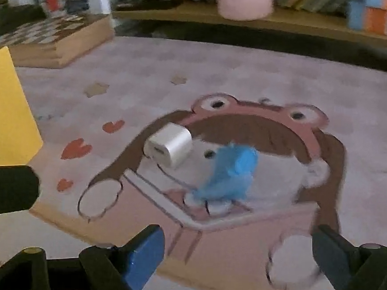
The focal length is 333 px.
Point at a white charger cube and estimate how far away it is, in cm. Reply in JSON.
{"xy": [170, 144], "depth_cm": 27.0}
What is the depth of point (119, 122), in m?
0.343
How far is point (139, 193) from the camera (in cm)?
26.1
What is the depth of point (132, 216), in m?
0.241
